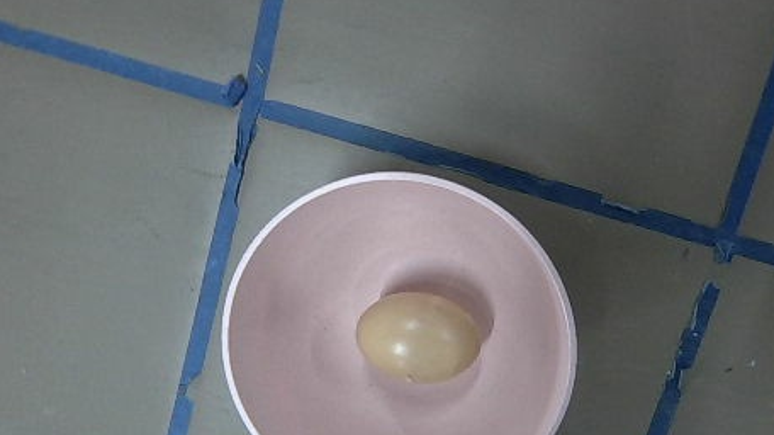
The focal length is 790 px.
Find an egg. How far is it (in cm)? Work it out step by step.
Location: (416, 337)
Endpoints: (357, 338), (479, 338)
Size in the image = 479 - 357 = 122 px
True size ≈ 5.7 cm
Depth = focal length · true size / size in the image = 790 · 5.7 / 122 = 36.9 cm
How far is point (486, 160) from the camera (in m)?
0.37
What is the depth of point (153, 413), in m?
0.41
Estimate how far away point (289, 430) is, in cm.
35.0
